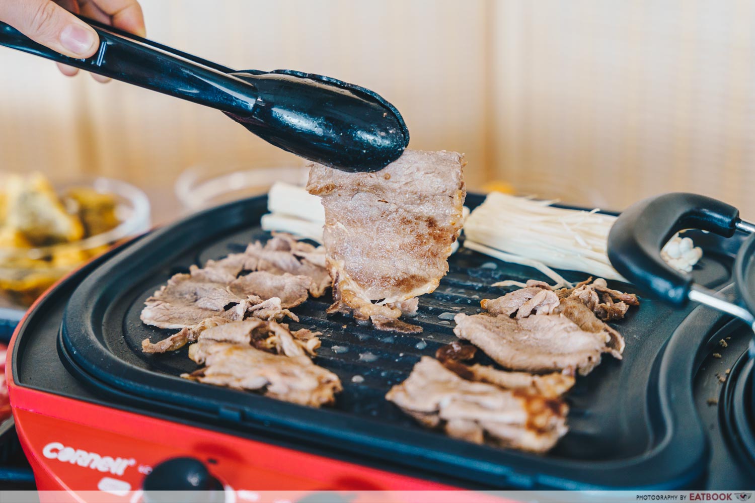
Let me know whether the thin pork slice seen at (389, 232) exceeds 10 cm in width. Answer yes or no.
No.

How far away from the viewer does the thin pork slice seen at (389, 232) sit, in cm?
49.3 cm.

